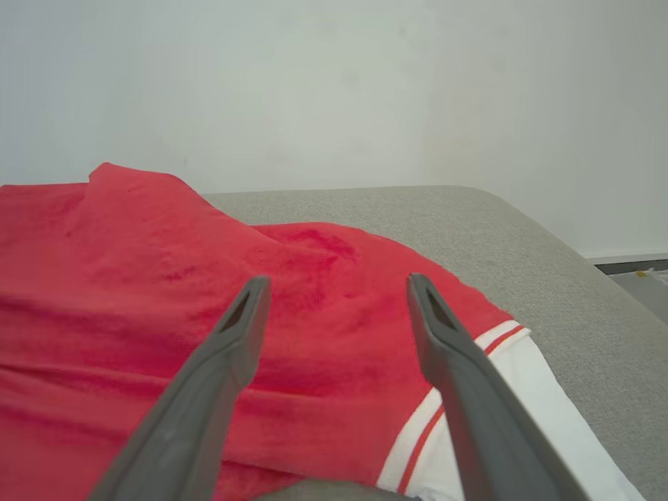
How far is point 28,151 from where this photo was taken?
1.985ft

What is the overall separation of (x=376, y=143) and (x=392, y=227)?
1.124 feet

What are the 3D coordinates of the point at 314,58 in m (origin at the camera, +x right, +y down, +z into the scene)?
(-0.032, -0.322, 0.595)

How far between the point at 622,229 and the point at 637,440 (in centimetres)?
88.6

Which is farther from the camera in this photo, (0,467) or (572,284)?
(572,284)

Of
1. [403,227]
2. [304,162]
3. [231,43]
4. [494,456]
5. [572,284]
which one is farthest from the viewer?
[304,162]

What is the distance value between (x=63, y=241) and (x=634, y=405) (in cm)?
41.1

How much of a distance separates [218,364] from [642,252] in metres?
1.20

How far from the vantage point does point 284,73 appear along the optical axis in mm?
600

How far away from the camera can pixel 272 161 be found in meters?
0.66

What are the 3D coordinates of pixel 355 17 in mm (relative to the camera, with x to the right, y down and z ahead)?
(37, -379, 574)

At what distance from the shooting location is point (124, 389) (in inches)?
7.56

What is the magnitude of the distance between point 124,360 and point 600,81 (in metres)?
0.90

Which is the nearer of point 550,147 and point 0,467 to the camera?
point 0,467

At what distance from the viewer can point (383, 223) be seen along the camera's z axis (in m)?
0.39

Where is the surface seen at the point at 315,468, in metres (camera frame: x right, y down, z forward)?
(-0.009, 0.111, 0.164)

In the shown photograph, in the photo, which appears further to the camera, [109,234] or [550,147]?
[550,147]

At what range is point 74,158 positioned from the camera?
620 mm

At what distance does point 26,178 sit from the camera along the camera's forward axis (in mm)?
623

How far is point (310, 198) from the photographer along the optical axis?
0.46 metres

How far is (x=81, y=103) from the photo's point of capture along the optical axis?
584 mm

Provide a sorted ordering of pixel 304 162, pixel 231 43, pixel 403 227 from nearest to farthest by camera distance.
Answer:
pixel 403 227
pixel 231 43
pixel 304 162

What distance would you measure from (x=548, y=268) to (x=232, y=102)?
0.55 meters
